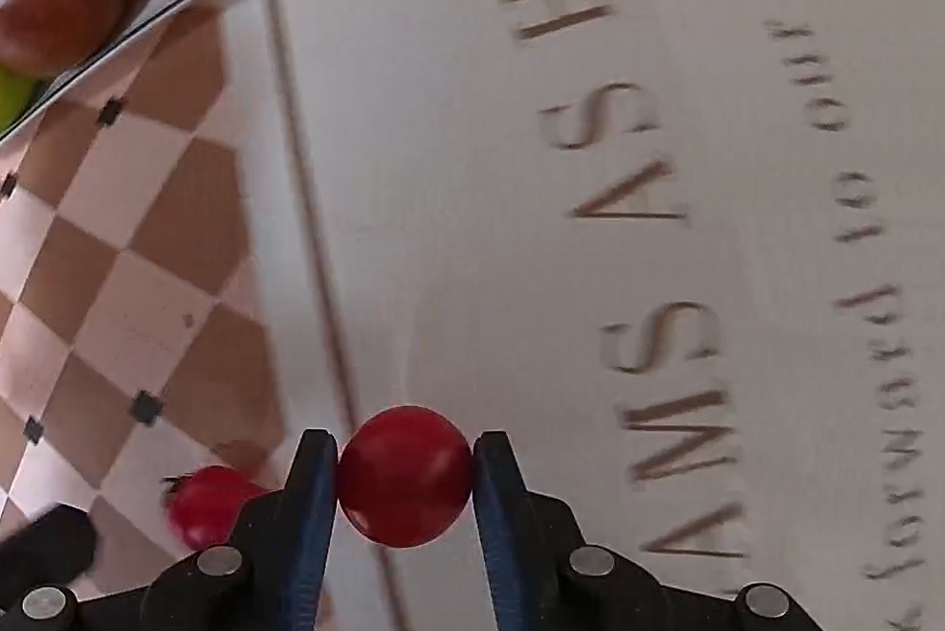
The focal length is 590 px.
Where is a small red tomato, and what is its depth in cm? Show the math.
Pixel: (404, 474)
Endpoints: (353, 436), (456, 517)
Size in pixels = √((456 - 353)² + (517 - 436)²) = 131 px
True size ≈ 2.7 cm
Distance = focal length × true size / size in pixels = 590 × 2.7 / 131 = 12.2 cm
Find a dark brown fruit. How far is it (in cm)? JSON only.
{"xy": [42, 11], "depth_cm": 16.6}
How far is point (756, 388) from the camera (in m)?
0.131
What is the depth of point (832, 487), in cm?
12.0
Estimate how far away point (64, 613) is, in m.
0.060
